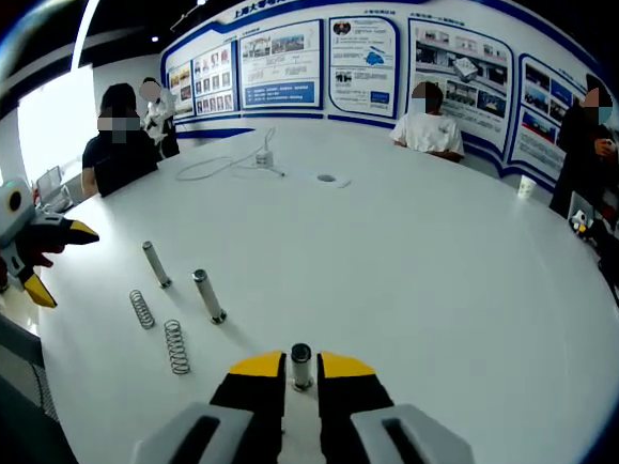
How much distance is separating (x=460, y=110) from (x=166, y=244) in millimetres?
2167

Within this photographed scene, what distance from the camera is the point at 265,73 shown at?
2159 millimetres

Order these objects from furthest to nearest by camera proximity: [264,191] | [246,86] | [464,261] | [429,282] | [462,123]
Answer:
1. [246,86]
2. [462,123]
3. [264,191]
4. [464,261]
5. [429,282]

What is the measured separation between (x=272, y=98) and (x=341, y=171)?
7.796ft

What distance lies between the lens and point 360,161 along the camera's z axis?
1.975 feet

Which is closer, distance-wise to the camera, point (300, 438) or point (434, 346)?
point (300, 438)

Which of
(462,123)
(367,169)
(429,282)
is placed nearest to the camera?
(429,282)

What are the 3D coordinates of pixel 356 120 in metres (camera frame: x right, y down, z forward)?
(0.467, -1.108, 1.999)

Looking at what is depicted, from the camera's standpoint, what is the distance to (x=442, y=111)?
4.952 feet

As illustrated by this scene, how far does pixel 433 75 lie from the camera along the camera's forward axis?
1360 millimetres

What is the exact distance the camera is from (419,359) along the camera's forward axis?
0.150 meters

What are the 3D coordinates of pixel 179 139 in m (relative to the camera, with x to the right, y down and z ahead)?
(-2.646, -1.953, 3.787)

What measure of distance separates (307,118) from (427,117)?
131.0cm

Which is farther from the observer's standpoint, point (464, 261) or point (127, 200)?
point (127, 200)

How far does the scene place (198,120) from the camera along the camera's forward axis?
10.461ft

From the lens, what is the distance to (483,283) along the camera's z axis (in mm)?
218

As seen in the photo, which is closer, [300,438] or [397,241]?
[300,438]

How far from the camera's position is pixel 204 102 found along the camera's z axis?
289.1 cm

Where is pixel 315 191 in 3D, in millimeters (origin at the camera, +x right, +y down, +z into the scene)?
(12, -75, 416)

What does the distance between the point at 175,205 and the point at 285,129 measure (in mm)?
876

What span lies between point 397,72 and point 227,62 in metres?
2.236

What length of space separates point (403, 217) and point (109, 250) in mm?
491

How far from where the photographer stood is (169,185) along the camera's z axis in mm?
474
